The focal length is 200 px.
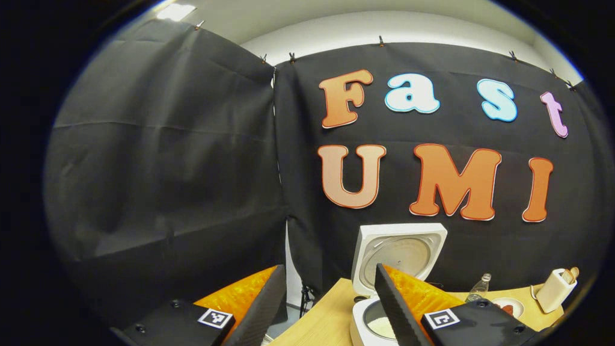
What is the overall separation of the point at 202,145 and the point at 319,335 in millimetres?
854

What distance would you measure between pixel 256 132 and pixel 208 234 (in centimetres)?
59.5

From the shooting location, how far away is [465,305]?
47 millimetres

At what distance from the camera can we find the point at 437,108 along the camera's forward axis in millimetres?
611

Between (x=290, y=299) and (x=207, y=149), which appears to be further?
(x=290, y=299)

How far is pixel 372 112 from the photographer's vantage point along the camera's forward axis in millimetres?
775

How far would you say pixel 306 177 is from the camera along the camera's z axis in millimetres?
1030

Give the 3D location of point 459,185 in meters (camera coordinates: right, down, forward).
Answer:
(0.565, 0.036, 0.553)

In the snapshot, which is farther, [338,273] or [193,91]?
[338,273]

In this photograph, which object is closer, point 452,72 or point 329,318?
point 329,318

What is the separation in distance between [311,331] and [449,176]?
79.1cm

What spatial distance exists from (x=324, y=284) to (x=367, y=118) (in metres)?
1.16

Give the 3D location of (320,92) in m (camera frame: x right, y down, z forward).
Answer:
(0.059, -0.483, 0.937)

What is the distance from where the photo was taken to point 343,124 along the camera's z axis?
0.86m

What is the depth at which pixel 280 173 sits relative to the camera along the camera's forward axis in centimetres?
106.8

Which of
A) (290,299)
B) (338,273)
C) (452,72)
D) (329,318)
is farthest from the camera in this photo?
(290,299)

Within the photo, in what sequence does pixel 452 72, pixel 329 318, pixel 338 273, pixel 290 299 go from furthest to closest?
pixel 290 299 → pixel 338 273 → pixel 452 72 → pixel 329 318

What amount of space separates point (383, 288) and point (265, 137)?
3.258ft

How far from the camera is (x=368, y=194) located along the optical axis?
787 mm

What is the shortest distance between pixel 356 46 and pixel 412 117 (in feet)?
1.91

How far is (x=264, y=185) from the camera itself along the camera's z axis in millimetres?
955

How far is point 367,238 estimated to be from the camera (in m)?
0.37

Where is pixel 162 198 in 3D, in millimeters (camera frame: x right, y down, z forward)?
(-487, 78, 502)
